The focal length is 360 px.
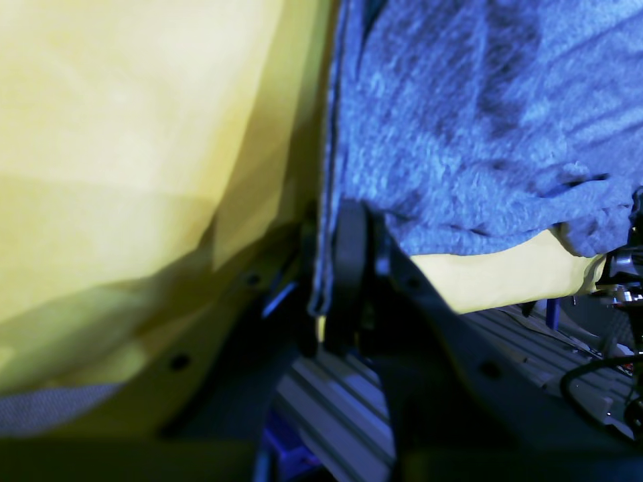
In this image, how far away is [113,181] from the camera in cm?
8.3

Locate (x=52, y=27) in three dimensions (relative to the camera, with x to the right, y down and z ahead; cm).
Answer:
(-4.9, -3.9, 6.8)

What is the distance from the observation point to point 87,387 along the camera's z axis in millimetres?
96

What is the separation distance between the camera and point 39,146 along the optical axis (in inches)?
2.88

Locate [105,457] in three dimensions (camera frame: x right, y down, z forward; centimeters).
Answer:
(-2.4, 2.4, 4.1)

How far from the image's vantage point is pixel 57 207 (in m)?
0.078

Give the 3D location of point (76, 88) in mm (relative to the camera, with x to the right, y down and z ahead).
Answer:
(-48, -30, 73)

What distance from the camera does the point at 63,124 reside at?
0.074 metres

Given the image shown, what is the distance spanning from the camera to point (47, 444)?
0.042 metres

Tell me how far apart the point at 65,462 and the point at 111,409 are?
0.52 inches

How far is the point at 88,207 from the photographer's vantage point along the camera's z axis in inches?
3.21

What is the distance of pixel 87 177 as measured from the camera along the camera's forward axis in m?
0.079

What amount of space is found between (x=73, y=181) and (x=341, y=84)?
6.9cm

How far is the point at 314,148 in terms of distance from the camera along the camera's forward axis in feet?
0.360

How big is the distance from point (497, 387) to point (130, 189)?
0.085 m
